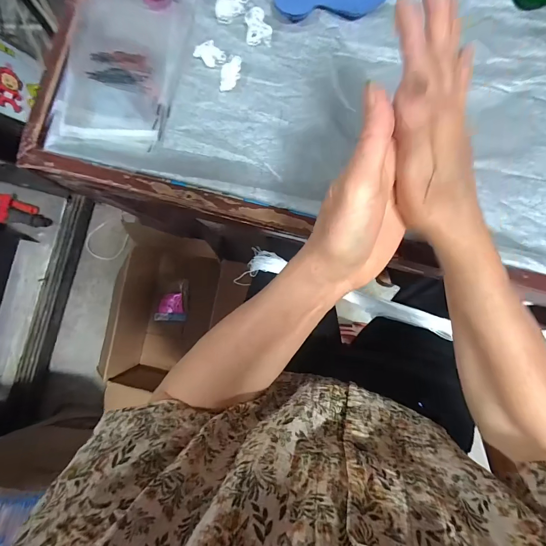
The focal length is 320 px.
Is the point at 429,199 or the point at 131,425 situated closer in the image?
the point at 429,199

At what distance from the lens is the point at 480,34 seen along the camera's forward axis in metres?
0.36

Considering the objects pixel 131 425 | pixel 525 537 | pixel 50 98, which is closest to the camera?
pixel 525 537

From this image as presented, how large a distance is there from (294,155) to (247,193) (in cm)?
7.1

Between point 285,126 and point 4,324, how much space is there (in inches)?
42.81

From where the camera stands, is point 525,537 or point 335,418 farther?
point 335,418

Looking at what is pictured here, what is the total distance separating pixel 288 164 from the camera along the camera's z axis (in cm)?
36.7

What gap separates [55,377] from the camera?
111.6 cm

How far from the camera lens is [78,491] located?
8.70 inches

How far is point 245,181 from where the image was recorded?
14.32 inches

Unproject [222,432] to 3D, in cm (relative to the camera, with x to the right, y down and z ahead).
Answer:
(-4.4, 13.9, 27.7)

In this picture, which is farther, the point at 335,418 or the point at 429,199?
the point at 335,418

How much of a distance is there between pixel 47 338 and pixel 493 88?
4.337ft

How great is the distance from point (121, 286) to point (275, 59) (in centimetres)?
79.3

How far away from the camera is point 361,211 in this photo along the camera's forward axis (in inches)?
8.16

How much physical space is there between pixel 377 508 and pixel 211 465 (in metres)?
0.12

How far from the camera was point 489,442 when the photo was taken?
0.30 meters

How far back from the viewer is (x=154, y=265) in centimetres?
107.5

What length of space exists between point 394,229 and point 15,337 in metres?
1.21

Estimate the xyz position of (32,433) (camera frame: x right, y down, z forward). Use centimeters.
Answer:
(-66.2, 44.1, 87.8)

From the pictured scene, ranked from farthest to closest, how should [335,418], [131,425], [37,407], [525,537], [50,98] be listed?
1. [37,407]
2. [50,98]
3. [335,418]
4. [131,425]
5. [525,537]

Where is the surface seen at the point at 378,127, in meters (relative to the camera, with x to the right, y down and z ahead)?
(0.066, -0.091, 0.200)

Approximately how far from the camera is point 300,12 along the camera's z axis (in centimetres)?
38.3
